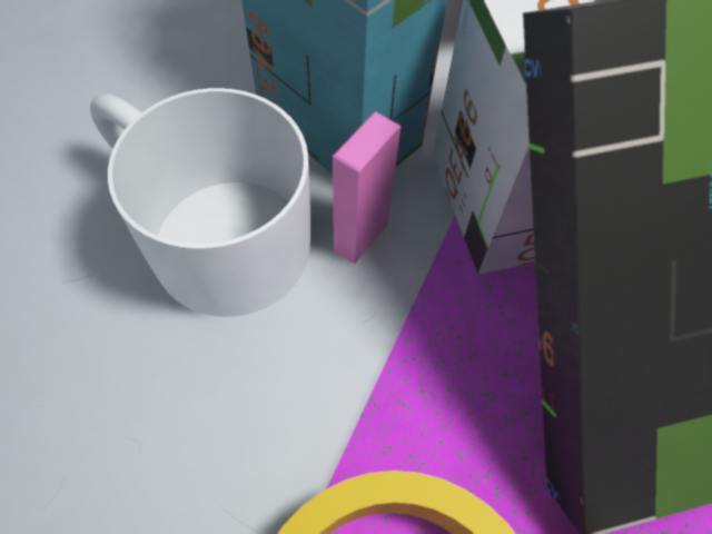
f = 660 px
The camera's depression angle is 61°.
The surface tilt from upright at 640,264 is 42°.
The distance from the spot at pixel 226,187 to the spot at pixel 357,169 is 9.8 cm.
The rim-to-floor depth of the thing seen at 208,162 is 5.9 cm.
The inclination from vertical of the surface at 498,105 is 0°.
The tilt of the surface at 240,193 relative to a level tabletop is 0°.
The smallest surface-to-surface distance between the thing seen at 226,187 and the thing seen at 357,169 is 0.9 cm.
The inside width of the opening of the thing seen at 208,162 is 7.0 cm.
